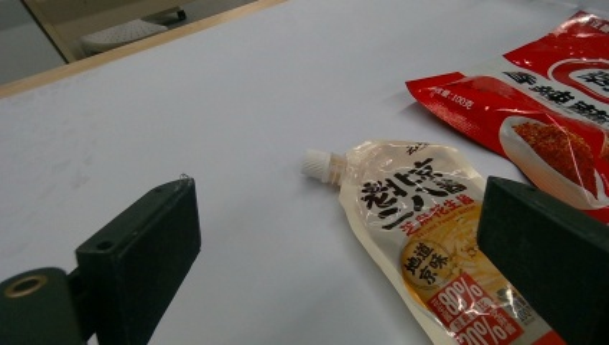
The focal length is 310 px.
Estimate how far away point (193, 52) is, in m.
0.351
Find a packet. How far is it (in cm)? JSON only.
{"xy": [524, 102], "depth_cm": 20.8}
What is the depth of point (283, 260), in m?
0.174
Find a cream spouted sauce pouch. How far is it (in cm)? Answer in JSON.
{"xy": [411, 197], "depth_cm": 18.4}
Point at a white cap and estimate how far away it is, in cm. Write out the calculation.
Pixel: (316, 163)
Edges: (314, 177), (319, 151)
Span in pixels = √((319 - 314)² + (177 - 151)²) = 26 px
Physical span ≈ 1.6 cm
Distance from the camera = focal length × physical span / span in pixels = 310 × 1.6 / 26 = 19.1 cm
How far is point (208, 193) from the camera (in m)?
0.211
